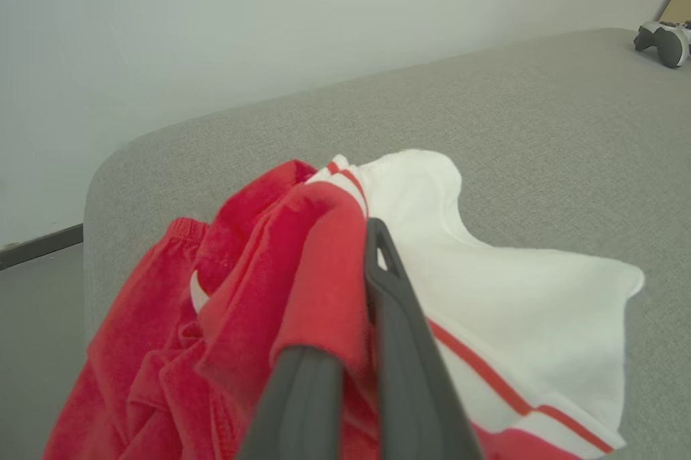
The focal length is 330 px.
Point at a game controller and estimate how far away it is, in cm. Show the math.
Location: (680, 39)
Endpoints: (673, 23), (674, 68)
Span in the image = sqrt((674 - 673)^2 + (68 - 23)^2) = 45 px
Actual span ≈ 6.6 cm
Distance from the camera = focal length * actual span / span in the image = 330 * 6.6 / 45 = 48.4 cm
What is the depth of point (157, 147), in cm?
35.0
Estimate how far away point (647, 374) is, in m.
0.22
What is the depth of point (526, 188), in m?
0.31
